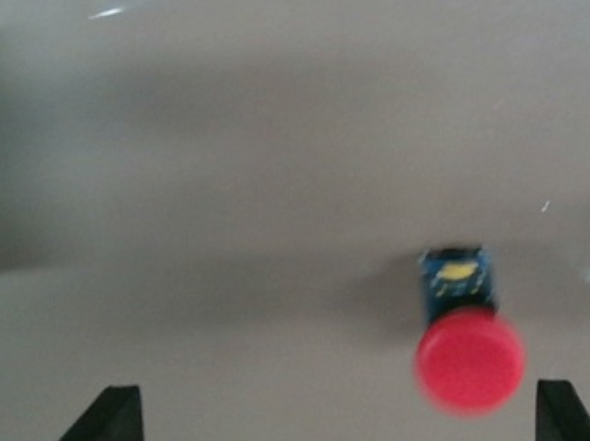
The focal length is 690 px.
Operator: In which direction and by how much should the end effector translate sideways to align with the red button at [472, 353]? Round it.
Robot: 4cm to the right to line up with the red button at [472, 353].
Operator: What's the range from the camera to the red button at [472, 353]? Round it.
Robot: Approximately 24cm.
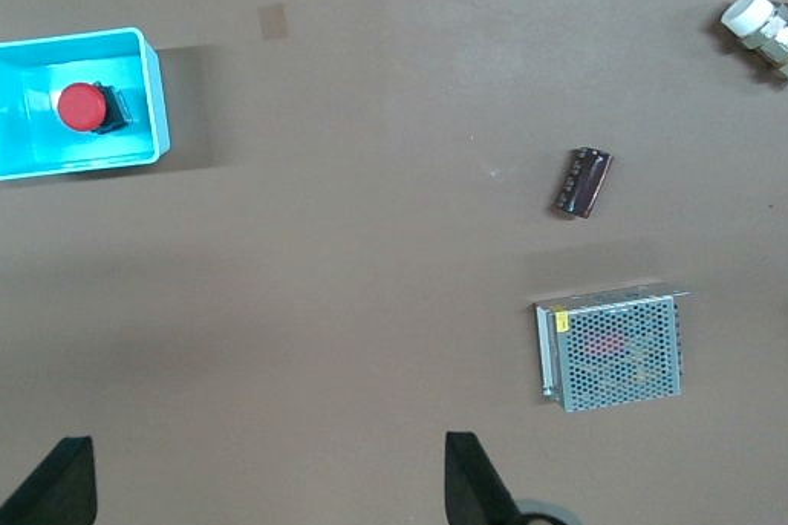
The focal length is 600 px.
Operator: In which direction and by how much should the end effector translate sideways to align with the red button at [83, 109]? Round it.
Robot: 17cm to the left to line up with the red button at [83, 109].
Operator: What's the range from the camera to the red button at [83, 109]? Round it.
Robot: Approximately 47cm.
